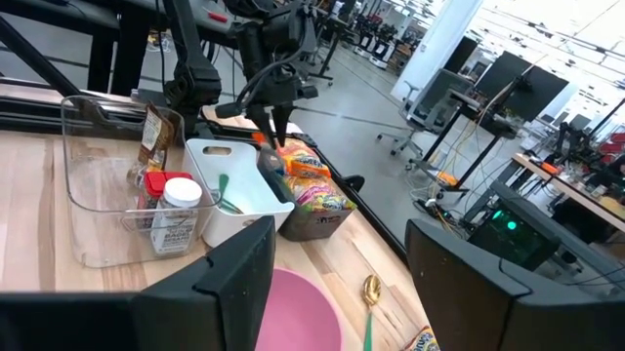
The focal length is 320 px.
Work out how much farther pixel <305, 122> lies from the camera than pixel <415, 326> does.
3.08 m.
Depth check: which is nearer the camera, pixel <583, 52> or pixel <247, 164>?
Pixel <247, 164>.
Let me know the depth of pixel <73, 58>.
2.42 m.
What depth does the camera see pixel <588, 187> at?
2.70 m.
